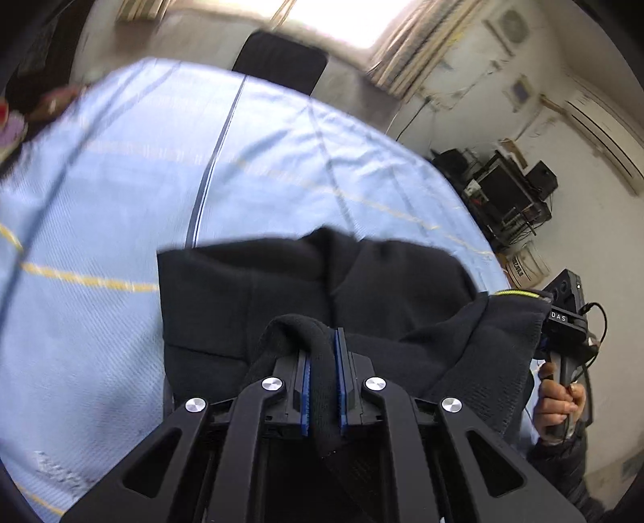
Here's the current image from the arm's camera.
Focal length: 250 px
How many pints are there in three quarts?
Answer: Six pints
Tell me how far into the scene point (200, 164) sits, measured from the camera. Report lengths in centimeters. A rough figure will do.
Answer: roughly 20 centimetres
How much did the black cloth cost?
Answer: I can't tell its price from a photo.
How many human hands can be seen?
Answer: One
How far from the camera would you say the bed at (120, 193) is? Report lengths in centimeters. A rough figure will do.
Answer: roughly 14 centimetres
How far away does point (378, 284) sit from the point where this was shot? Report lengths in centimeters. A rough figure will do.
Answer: roughly 17 centimetres
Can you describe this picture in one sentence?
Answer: A black gripper holds dark cloth over a surface covered in light blue fabric with dark and yellow lines, while a hand at the right holds another black device in a room with pale walls.
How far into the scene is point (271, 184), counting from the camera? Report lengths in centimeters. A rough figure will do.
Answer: roughly 24 centimetres
